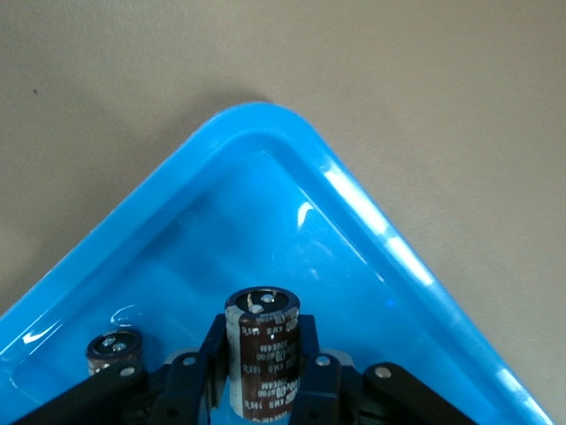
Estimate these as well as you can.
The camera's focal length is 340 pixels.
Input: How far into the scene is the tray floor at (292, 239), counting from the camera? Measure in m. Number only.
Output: 0.207
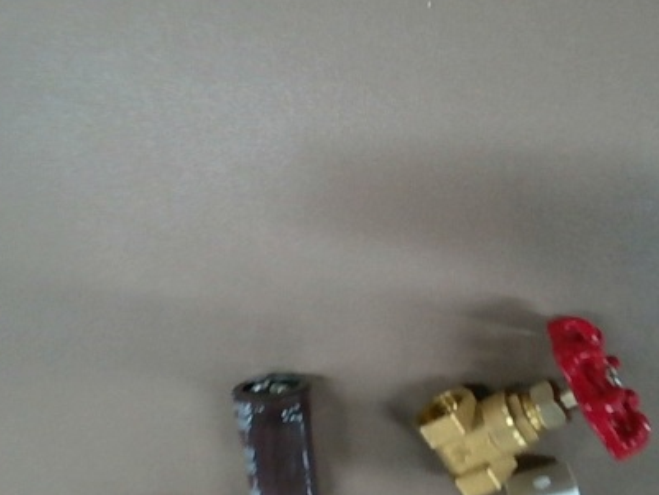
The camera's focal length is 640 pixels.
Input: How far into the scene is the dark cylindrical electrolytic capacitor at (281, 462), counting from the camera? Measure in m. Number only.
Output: 0.224
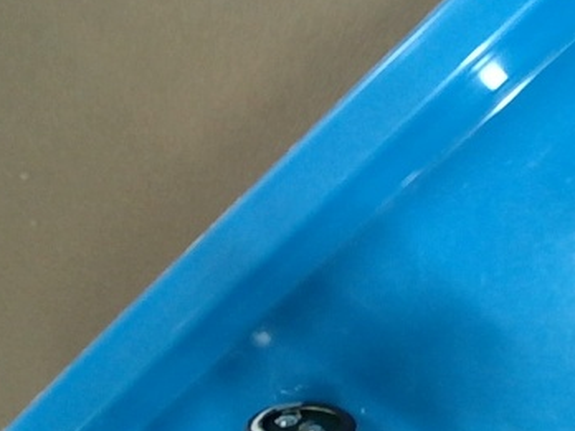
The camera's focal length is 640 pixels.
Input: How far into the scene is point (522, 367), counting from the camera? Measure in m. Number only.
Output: 0.166
